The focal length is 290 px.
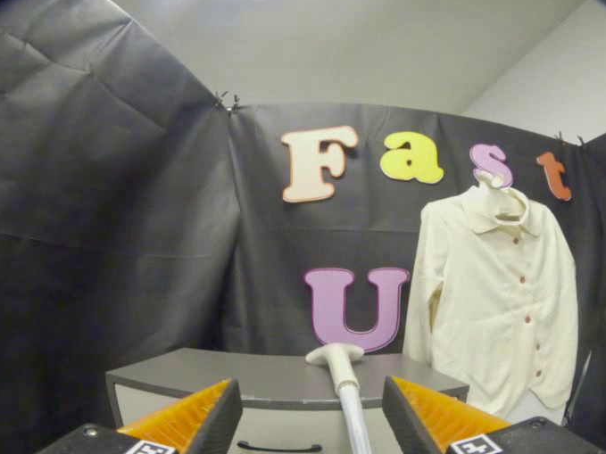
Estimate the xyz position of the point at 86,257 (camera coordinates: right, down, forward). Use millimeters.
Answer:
(-425, 52, 454)

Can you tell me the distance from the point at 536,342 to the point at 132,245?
915 millimetres

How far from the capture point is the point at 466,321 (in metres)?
0.458

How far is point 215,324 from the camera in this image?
732 mm

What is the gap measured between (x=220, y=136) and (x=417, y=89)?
211.7 centimetres

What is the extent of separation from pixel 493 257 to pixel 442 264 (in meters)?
0.126

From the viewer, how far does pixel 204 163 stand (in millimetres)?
866

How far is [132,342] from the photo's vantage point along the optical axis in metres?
0.511

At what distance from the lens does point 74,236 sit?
42.7 cm

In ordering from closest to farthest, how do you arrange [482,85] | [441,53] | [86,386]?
[86,386], [441,53], [482,85]

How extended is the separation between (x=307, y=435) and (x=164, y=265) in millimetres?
530

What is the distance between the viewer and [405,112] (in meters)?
1.092

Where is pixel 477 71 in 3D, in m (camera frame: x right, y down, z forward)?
(1.504, -1.671, 1.917)

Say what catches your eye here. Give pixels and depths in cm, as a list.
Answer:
- grey cabinet (276, 381): 38.6 cm
- cream button-up shirt (499, 301): 46.9 cm
- dark handle (278, 448): 27.4 cm

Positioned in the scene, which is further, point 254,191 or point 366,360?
point 254,191

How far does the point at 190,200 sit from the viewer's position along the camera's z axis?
77.3 centimetres

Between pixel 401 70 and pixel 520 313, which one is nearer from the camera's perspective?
pixel 520 313

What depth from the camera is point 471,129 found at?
1.064 meters
